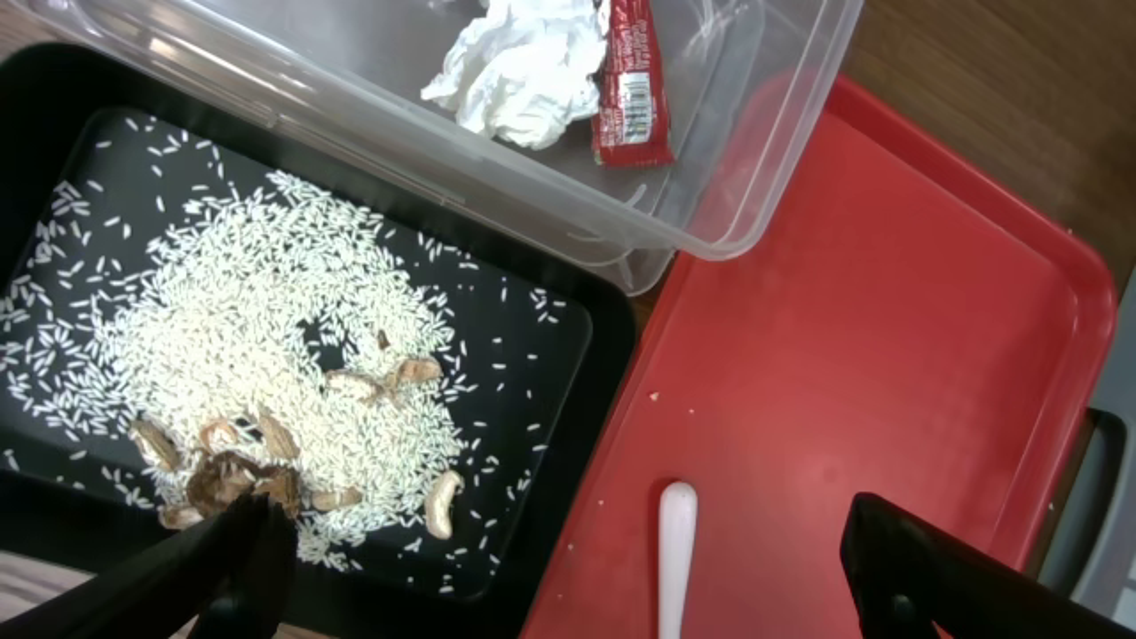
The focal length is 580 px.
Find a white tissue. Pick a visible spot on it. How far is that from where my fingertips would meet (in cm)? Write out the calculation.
Where the fingertips would meet: at (563, 525), depth ≈ 9.5 cm
White tissue: at (515, 82), depth ≈ 26.0 cm
Ahead = object depth − fingertip depth = 26.0 − 9.5 = 16.5 cm
Right of the fingertips ≈ -2.3 cm
Down from the fingertips ≈ -14.2 cm
Total distance = √(ahead² + right² + down²) = √(16.5² + (-2.3)² + (-14.2)²) = 21.9 cm
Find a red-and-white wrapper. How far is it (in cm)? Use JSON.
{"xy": [632, 118], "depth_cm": 27.9}
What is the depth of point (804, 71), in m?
0.223
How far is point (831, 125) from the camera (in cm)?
33.6
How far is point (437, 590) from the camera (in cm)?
28.9
